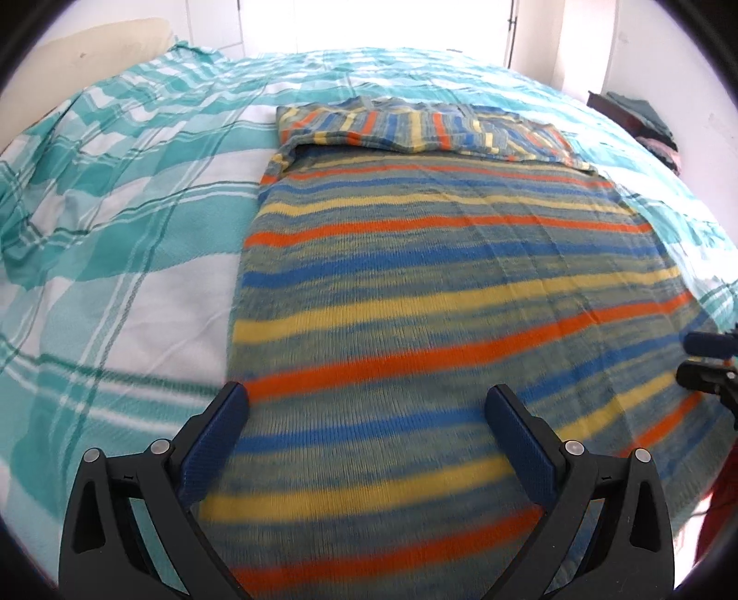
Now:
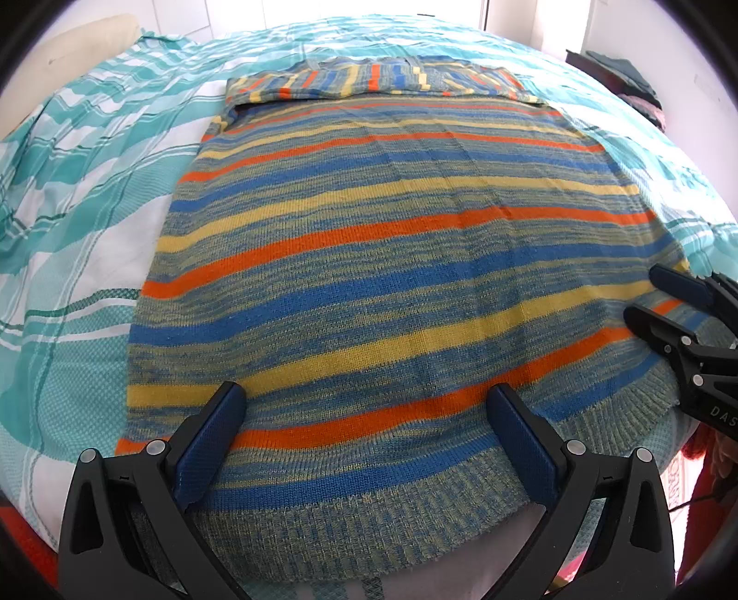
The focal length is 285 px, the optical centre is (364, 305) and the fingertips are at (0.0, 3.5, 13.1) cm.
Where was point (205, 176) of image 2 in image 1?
[281, 240]
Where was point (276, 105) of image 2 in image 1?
[340, 149]
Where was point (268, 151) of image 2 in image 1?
[357, 218]
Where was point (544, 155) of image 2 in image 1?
[610, 242]
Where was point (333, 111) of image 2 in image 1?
[413, 172]
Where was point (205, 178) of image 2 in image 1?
[282, 242]
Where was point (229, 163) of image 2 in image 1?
[309, 225]
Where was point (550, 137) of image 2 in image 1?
[610, 219]
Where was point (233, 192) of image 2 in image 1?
[326, 273]
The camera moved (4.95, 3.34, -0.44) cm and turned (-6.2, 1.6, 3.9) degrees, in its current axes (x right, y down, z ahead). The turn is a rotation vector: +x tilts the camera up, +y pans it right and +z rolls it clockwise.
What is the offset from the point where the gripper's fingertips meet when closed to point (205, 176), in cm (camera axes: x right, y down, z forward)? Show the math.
Same point in image 1: (281, 240)
Lens distortion: too large to triangulate
Depth ≈ 14.8 cm
Right of the camera ≈ -10.2 cm
Down from the camera ≈ -8.2 cm
Offset = (right, down, depth) − fingertips = (-10.2, -8.2, 14.8) − (0.0, 3.5, 13.1) = (-10.2, -11.7, 1.7) cm
Between the fingers? no
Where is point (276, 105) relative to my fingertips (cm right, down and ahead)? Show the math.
Same point in image 1: (340, 149)
Lens distortion: too large to triangulate
Depth ≈ 21.7 cm
Right of the camera ≈ -8.6 cm
Down from the camera ≈ -19.5 cm
Offset = (right, down, depth) − fingertips = (-8.6, -19.5, 21.7) − (0.0, 3.5, 13.1) = (-8.6, -23.0, 8.6) cm
Between the fingers? no
